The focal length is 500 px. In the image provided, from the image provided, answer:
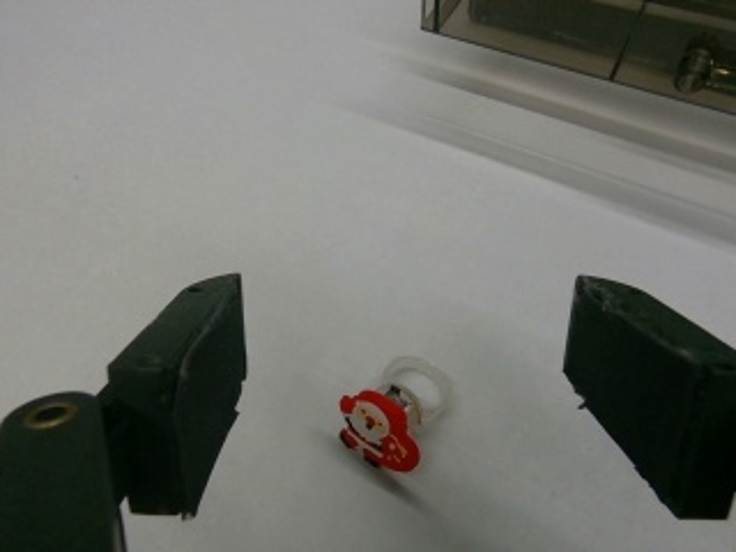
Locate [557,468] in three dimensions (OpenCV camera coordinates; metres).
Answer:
(0.052, 0.053, 0.137)

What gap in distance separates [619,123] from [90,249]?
0.226 meters

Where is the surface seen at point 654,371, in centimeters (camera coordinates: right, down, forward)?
(4.1, 1.4, 7.2)

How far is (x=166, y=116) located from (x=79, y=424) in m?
0.199

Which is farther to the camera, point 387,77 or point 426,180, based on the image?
point 387,77

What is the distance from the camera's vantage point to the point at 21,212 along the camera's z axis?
0.640ft

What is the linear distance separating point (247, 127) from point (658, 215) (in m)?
0.174

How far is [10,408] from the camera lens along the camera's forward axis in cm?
14.8

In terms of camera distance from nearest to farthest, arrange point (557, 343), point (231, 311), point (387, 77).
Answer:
1. point (231, 311)
2. point (557, 343)
3. point (387, 77)

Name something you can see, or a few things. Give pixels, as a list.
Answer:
- small red Santa ring (389,417)

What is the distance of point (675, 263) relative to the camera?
0.177 meters

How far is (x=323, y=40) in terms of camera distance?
265mm

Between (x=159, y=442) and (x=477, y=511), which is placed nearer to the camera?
(x=159, y=442)

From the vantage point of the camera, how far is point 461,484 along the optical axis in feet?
0.443

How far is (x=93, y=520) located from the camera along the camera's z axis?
0.049 meters

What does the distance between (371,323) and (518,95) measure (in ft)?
0.464

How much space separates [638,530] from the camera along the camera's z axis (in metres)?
0.128

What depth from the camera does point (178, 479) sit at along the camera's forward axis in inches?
2.72
